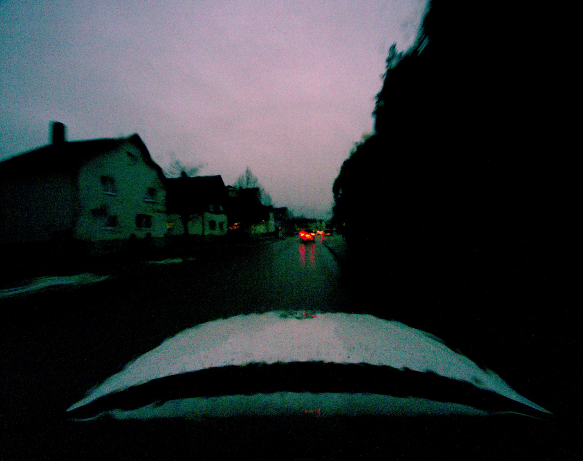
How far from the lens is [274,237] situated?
1752 inches

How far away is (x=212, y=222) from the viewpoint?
34149 millimetres

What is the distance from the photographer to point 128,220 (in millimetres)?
18430

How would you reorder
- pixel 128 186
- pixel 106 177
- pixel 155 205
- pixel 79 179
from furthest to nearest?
pixel 155 205 > pixel 128 186 > pixel 106 177 > pixel 79 179

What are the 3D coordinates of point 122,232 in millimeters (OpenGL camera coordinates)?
(-14164, -286, -17872)

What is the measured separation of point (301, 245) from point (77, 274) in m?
21.0

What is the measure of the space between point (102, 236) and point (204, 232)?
1472cm

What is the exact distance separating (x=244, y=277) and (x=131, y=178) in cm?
1821

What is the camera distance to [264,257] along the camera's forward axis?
12.0 metres

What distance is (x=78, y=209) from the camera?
48.4 ft

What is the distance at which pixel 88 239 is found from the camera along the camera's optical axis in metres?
15.2

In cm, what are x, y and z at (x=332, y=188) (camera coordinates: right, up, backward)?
(320, 352, -1898)

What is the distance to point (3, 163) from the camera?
605 inches

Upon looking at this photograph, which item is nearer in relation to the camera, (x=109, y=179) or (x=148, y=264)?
(x=148, y=264)

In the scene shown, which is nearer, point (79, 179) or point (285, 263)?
point (285, 263)

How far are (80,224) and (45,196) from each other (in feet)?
11.0

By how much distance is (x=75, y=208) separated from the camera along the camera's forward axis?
1481cm

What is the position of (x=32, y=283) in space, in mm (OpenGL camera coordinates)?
(-7037, -1420, -5843)

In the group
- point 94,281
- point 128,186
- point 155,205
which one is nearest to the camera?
point 94,281

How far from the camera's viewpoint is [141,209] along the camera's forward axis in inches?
785

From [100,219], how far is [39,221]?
11.6 ft

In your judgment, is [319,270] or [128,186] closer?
[319,270]

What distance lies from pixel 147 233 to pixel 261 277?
17.4 m
